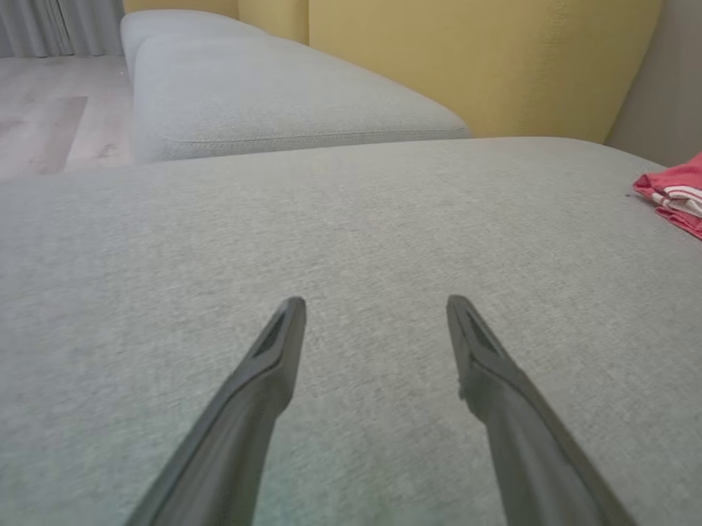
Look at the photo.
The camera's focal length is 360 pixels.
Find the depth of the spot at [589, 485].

I'd say 0.050 meters.

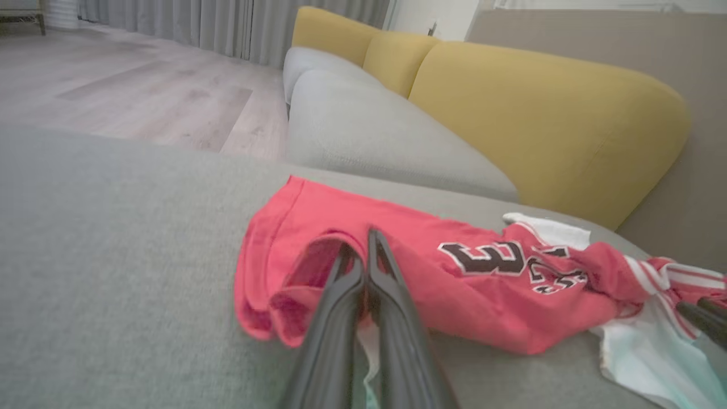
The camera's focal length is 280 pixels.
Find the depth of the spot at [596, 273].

I'd say 0.241 meters.

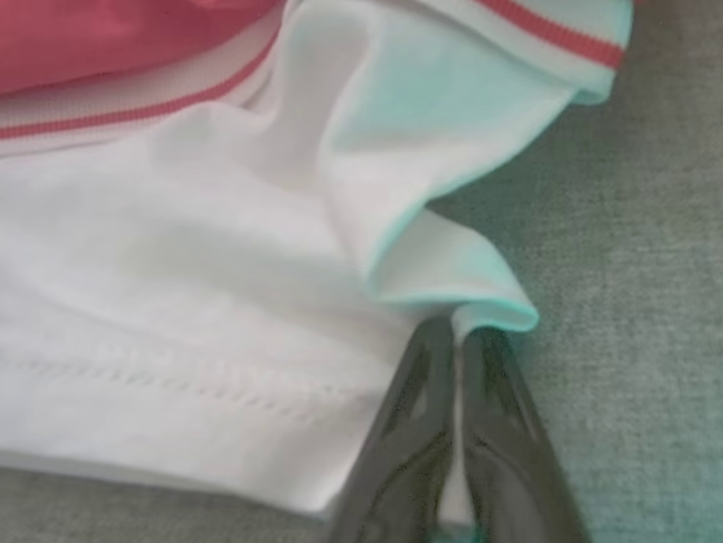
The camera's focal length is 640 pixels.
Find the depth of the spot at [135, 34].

I'd say 0.133 meters.

